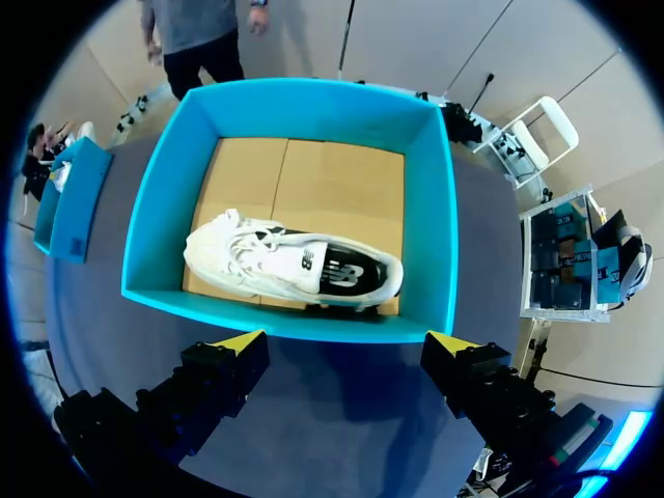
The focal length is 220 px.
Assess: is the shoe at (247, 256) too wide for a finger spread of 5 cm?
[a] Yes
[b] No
a

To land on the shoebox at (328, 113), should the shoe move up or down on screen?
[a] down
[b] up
b

